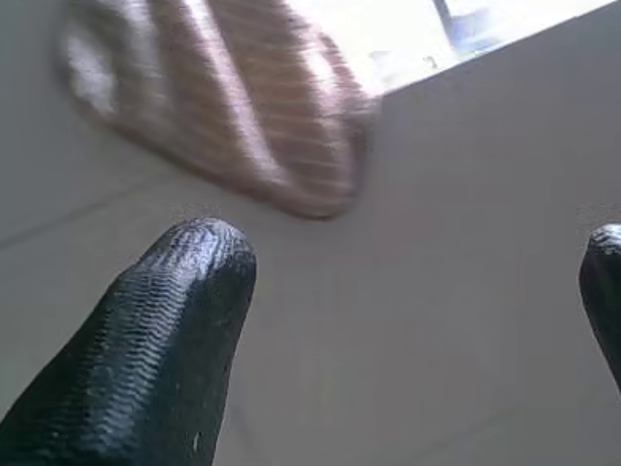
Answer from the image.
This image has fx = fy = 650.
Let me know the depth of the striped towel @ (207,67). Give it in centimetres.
~48.6cm
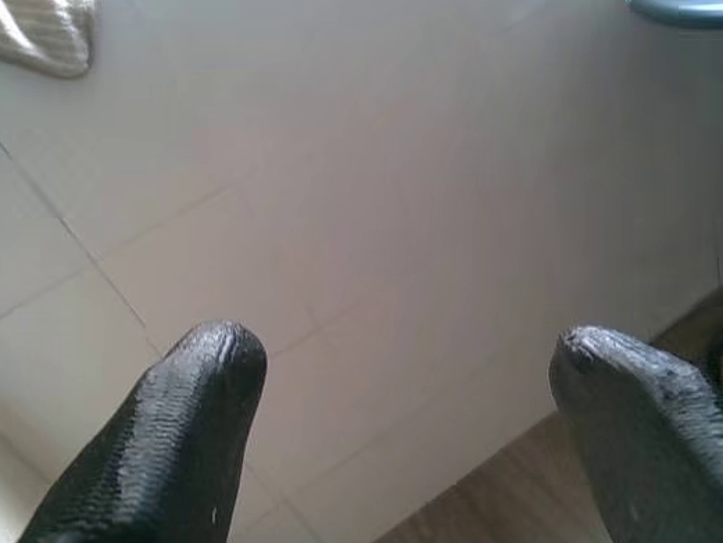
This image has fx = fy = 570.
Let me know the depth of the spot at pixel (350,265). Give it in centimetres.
~77.6cm
